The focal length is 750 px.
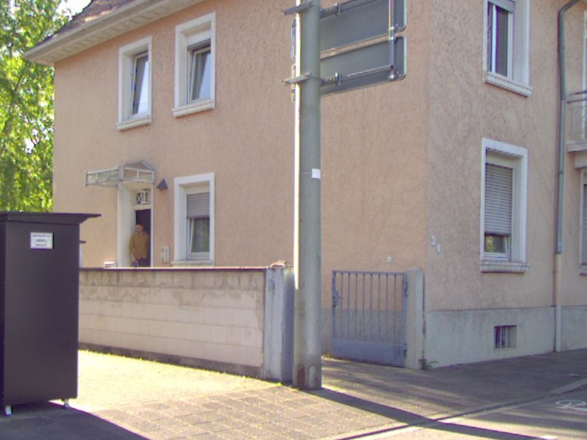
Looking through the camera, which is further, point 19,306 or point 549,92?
point 549,92

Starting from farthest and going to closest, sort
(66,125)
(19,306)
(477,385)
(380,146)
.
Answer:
(66,125) → (380,146) → (477,385) → (19,306)

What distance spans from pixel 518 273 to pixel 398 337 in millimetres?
3331

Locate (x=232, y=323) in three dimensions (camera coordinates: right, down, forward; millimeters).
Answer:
(-866, 1399, 10546)

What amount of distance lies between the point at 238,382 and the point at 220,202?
22.8 ft

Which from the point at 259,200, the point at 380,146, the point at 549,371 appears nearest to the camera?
the point at 549,371

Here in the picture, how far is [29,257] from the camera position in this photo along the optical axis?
7.16 meters

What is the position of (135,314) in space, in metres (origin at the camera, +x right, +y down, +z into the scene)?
(-2.60, 1.48, 12.06)

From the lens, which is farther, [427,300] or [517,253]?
[517,253]

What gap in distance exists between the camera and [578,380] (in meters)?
11.8

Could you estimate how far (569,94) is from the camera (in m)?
16.5

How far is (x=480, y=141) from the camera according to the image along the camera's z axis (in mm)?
13893

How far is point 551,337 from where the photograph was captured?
51.2 ft

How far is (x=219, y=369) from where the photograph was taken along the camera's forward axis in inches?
411

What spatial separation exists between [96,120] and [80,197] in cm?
202

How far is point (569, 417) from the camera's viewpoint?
348 inches

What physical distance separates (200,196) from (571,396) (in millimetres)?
8761

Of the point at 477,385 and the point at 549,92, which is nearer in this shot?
the point at 477,385

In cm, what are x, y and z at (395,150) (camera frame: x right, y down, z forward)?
(164, -110, 1314)

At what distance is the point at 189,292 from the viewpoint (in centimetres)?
1120

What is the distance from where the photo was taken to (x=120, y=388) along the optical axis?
8.77 m

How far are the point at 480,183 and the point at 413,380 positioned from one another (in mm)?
4306

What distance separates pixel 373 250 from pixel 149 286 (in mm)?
3939
